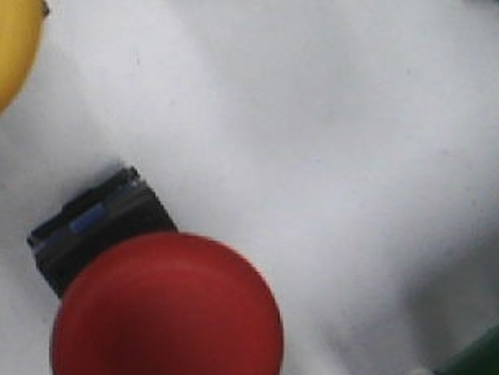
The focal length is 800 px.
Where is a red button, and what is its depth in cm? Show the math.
Position in the image: (167, 331)
Opposite edges: (51, 346), (282, 346)
Apparent size = 282 - 51 = 231 px
Physical size ~ 3.7 cm
Distance = focal length * physical size / apparent size = 800 * 3.7 / 231 = 12.8 cm
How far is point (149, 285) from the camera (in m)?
0.124
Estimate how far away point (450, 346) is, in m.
0.219
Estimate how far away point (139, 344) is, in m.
0.126
